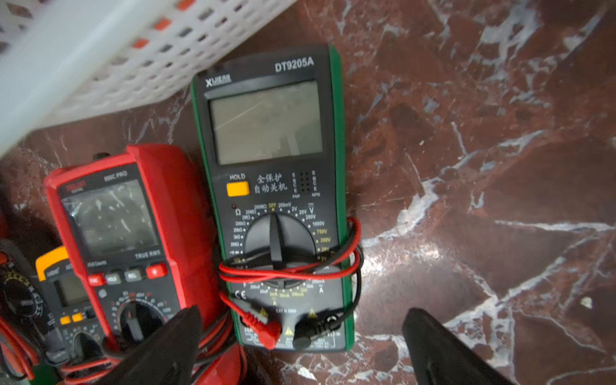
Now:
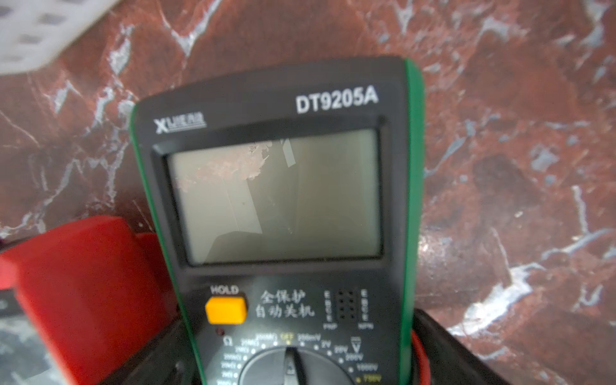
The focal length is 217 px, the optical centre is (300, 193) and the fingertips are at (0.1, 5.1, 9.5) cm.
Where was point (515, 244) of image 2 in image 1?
[422, 164]
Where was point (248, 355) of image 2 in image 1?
[249, 221]
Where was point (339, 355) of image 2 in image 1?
[301, 216]
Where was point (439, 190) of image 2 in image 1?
[370, 128]
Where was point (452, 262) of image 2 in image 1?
[384, 179]
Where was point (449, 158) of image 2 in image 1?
[374, 107]
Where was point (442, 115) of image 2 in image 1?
[367, 81]
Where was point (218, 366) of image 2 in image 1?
[231, 231]
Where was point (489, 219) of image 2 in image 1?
[404, 147]
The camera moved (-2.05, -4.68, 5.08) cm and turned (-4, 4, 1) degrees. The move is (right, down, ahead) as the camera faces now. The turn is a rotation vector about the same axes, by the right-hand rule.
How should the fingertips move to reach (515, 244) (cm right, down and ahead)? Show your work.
In image 1: (422, 164)
Lens distortion: small
Corrected for the turn = (422, 164) rotated by (4, -4, -1) degrees = (403, 148)
Disparity in x = 403 - 515 = -112 px
Pixels from centre = 403 - 300 = 103 px
Depth = (focal length * move right - pixels from centre * move ahead) / disparity = (217 * (-2.05) - 103 * 5.08) / (-112) = (-444.85 - 523.24) / (-112) = -968.09 / (-112) = 8.6 cm
Right of the camera = (x - centre x) * depth / focal length = (515 - 300) * 8.6 / 217 = 8.5 cm
Down from the camera = (y - centre y) * depth / focal length = (244 - 193) * 8.6 / 217 = 2.0 cm
Offset = (right, down, depth) - fingertips = (8.5, 2.0, 8.6) - (0.1, 5.1, 9.5) = (8.4, -3.1, -0.9) cm
Is that point where the fingertips would close? no
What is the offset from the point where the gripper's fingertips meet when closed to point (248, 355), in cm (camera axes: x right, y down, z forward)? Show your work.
In image 1: (249, 221)
Lens distortion: small
Corrected for the turn = (249, 221) rotated by (4, -4, -1) degrees = (233, 207)
Disparity in y = 207 - 355 = -148 px
Pixels from centre = 207 - 193 = 14 px
Depth = (focal length * move down - pixels from centre * move ahead) / disparity = (217 * (-4.68) - 14 * 5.08) / (-148) = (-1015.56 - 71.12) / (-148) = -1086.68 / (-148) = 7.3 cm
Right of the camera ~ -1.8 cm
Down from the camera ~ 5.1 cm
Offset = (right, down, depth) - fingertips = (-1.8, 5.1, 7.3) - (0.1, 5.1, 9.5) = (-1.9, 0.0, -2.2) cm
Is that point where the fingertips would close? yes
